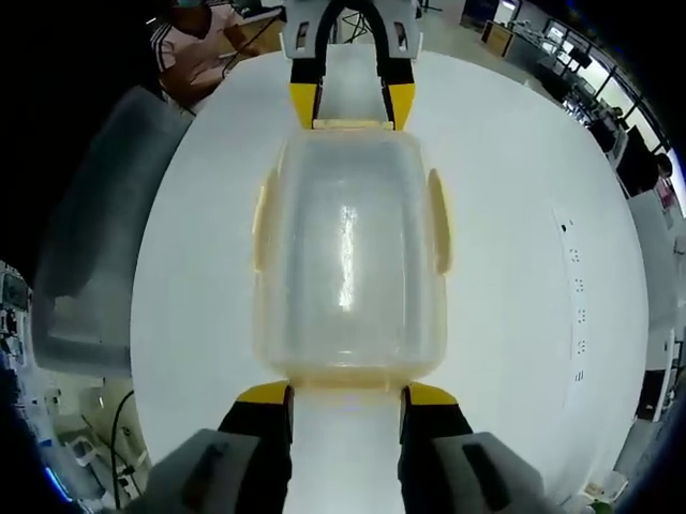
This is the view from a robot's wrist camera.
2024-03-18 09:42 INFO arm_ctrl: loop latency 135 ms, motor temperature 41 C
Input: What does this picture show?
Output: It shows a wide-angle view of robot grippers around a clear plastic box on a white table in an indoor workspace.
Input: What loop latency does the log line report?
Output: The log line reports a loop latency of 135 ms.
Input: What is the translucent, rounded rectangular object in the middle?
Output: It is a plastic container.
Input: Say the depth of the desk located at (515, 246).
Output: Looks like 19.6 centimeters.
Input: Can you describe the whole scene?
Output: A translucent plastic container with side clips sits on a white table, between black grippers with yellow tips at the top and bottom of the view. A person in a light striped shirt is at the upper left. The wide, curved view also takes in an office-like room with desks and windows at the upper right.
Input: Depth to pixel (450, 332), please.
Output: I'd estimate 18.0 centimeters.
